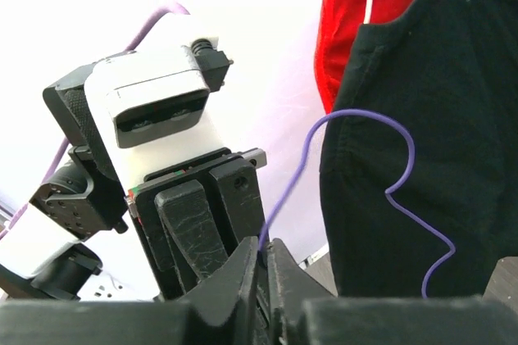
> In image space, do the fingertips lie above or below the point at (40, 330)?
above
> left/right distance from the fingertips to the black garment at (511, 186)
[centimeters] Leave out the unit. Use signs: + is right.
27.1
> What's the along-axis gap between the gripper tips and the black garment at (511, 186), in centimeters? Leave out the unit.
17.6
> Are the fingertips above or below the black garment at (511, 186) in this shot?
below
